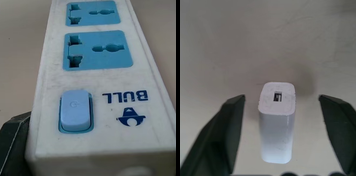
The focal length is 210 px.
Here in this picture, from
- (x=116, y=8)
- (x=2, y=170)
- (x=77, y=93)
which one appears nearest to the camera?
(x=2, y=170)

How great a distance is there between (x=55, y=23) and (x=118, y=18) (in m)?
0.038

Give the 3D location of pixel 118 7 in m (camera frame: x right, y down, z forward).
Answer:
(0.020, -0.052, 0.140)

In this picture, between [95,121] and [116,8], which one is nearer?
[95,121]

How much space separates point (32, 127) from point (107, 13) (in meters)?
0.094

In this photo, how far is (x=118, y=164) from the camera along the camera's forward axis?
7.0 cm

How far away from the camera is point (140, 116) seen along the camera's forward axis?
2.99 inches

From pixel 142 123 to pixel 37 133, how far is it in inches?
1.44

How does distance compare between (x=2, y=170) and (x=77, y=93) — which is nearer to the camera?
(x=2, y=170)

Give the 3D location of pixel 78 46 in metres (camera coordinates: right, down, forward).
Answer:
(-0.005, -0.021, 0.109)

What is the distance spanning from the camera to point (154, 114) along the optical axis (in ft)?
0.249

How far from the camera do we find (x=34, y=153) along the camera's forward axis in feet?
0.221

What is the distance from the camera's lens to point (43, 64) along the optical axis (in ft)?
0.333

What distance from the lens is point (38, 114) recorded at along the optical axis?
3.11 inches

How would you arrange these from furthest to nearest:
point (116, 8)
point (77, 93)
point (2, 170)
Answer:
point (116, 8), point (77, 93), point (2, 170)

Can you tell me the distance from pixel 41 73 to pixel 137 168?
5.7cm

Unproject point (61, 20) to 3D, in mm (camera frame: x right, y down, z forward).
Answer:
(-16, -41, 131)

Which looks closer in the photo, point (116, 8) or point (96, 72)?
point (96, 72)

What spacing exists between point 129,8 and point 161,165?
0.336 feet

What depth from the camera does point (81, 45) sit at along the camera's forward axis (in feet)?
0.359

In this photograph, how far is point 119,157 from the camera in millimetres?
67

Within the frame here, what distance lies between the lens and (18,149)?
67 mm

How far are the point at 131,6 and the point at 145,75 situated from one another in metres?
0.070
